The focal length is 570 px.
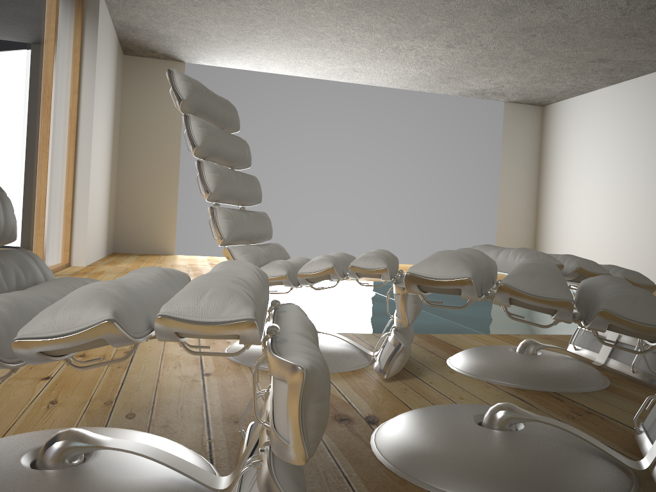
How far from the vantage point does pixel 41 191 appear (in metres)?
3.93

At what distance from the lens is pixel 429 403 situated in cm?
157

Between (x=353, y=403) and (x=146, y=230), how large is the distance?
608 cm

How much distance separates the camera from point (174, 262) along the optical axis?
6039mm

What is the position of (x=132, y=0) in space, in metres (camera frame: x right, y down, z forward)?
(-1.80, -2.10, 5.23)

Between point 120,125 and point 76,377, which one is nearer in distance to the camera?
point 76,377

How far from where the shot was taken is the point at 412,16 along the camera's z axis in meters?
5.23

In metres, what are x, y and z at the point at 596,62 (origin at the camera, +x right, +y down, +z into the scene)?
(2.97, -1.84, 6.27)

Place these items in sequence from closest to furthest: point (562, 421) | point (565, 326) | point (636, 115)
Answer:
point (562, 421) → point (565, 326) → point (636, 115)

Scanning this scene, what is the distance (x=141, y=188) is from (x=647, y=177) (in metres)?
6.04

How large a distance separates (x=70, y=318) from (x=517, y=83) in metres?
7.45

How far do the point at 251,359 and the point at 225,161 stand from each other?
75cm

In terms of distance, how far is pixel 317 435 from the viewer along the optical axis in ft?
2.34

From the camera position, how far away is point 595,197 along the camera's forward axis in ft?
24.1

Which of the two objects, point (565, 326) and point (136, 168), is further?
point (136, 168)

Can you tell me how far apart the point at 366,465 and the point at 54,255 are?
13.1 ft

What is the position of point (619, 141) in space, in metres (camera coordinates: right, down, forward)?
(3.58, -1.07, 6.97)

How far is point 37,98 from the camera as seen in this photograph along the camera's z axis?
368 centimetres

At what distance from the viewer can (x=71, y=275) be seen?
4.26 m

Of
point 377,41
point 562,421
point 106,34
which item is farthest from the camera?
point 377,41

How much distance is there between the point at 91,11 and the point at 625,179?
6.11 metres

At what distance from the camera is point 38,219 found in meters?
3.87

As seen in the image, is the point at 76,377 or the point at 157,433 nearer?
the point at 157,433
